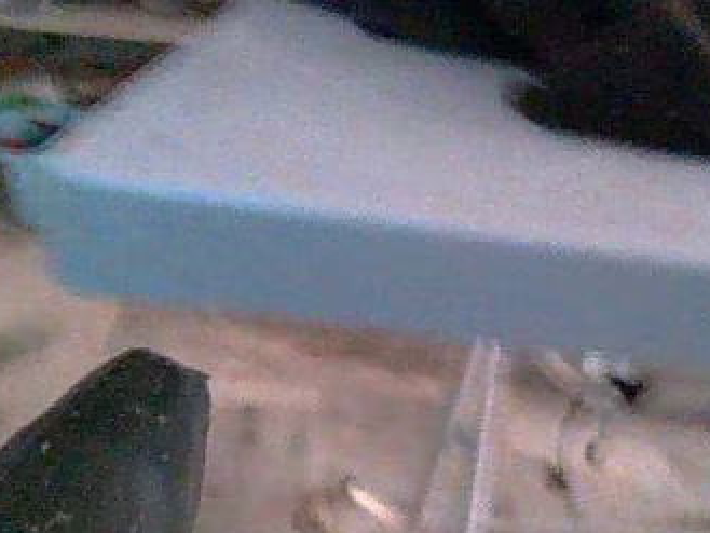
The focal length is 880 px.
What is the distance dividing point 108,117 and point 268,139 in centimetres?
5.9

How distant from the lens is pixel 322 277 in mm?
285

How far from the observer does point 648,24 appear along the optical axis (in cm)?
36.5

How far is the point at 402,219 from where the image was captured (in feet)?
0.904

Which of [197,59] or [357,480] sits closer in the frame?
[197,59]

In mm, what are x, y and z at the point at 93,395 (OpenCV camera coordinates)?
(-24, 12, 84)

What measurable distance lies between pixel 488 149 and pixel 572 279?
0.263ft

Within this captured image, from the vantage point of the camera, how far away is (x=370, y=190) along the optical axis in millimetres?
289

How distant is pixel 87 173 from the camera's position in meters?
0.281

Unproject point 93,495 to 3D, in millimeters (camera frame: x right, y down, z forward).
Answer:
(-21, 18, 71)

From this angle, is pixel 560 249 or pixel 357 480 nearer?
pixel 560 249

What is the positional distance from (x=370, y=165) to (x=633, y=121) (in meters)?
0.129

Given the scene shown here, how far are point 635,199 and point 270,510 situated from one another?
922mm

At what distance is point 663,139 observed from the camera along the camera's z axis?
14.27 inches

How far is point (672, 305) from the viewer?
0.274 metres

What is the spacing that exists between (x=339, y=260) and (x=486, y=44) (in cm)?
23.3

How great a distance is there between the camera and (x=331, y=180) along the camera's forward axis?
29.5cm

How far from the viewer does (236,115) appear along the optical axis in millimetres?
347

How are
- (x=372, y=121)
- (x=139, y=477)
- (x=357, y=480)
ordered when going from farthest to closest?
(x=357, y=480), (x=372, y=121), (x=139, y=477)

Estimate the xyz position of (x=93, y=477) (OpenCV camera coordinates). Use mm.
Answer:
(-21, 17, 72)

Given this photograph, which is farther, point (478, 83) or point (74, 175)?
point (478, 83)

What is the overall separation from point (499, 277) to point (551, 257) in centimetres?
1.7

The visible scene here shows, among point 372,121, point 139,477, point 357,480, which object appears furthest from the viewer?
point 357,480
